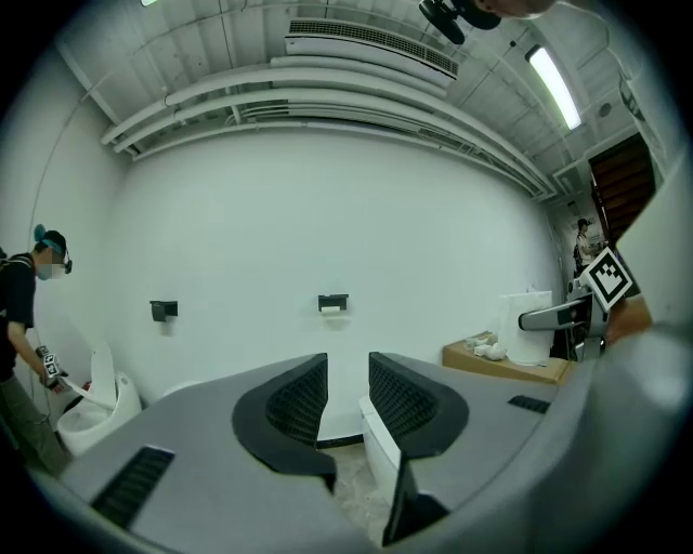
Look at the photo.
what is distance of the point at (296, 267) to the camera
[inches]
40.1 in

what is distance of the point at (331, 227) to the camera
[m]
1.100 m

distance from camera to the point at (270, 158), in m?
1.084 m

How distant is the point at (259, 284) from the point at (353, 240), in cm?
68.6 cm

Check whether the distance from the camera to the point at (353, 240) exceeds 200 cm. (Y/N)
N

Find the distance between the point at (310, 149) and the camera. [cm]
116.2 cm

